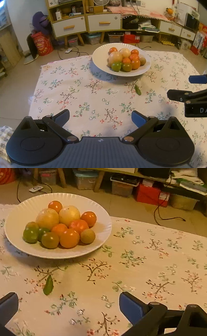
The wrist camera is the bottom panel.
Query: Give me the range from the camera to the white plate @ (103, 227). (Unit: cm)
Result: Roughly 34.6 cm from the viewpoint.
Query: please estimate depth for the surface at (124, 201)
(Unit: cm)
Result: It's about 113.4 cm away.
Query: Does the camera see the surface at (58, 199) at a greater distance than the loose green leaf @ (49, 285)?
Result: yep
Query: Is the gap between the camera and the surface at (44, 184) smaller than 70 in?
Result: yep
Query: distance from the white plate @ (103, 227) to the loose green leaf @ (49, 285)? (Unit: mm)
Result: Approximately 154 mm.
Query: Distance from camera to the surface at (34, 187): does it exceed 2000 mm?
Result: nope
